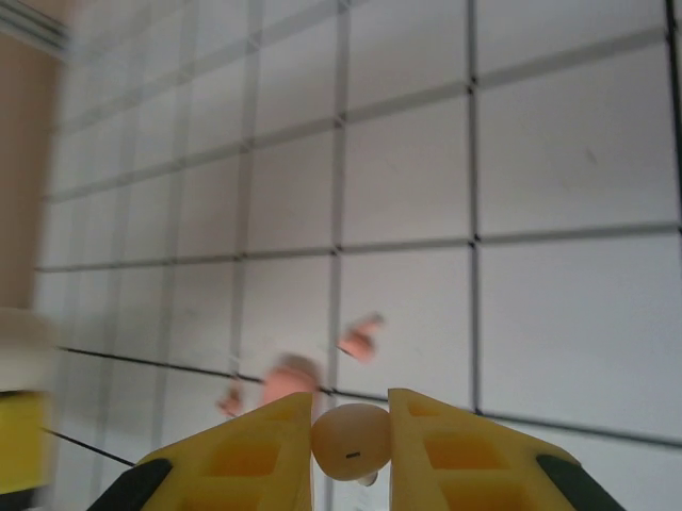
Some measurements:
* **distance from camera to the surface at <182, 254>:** 40.7 centimeters
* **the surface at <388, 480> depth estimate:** 26.4 centimeters
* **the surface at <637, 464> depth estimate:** 19.6 centimeters
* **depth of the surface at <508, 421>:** 22.9 centimeters
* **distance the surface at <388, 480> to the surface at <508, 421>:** 8.8 centimeters
